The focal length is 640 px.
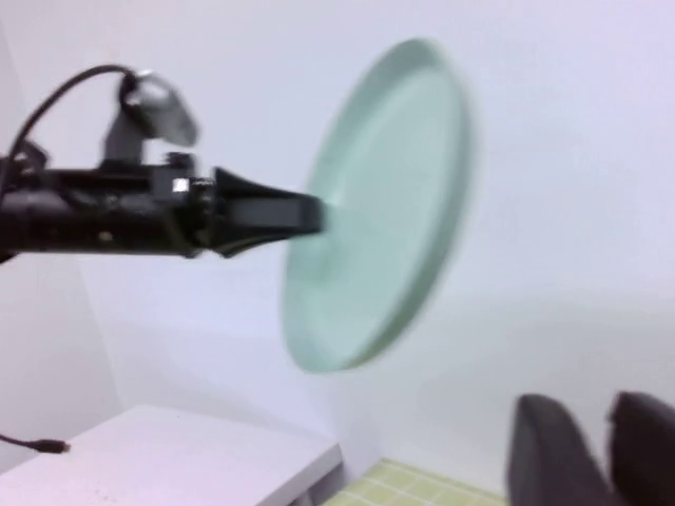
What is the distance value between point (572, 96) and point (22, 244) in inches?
17.25

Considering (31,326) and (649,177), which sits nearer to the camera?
(649,177)

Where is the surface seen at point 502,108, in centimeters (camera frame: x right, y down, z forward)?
(15.2, -14.5, 58.7)

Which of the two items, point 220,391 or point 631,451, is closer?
point 631,451

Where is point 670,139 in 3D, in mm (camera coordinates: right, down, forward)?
(261, -100, 504)

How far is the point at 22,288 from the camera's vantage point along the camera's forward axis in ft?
3.889

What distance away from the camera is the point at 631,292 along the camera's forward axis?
1.853ft

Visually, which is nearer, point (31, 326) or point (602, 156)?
point (602, 156)

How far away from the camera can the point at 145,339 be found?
117.0cm

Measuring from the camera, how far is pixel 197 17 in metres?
0.810

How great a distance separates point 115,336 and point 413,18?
2.890 ft

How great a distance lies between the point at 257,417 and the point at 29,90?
0.695 m

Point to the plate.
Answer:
(381, 210)

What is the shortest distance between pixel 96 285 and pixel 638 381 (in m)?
0.964

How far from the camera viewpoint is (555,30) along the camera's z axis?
21.22 inches

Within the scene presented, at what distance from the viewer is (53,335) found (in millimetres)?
1229

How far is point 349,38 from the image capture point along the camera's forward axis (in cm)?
67.0

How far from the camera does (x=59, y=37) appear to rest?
101.8 cm
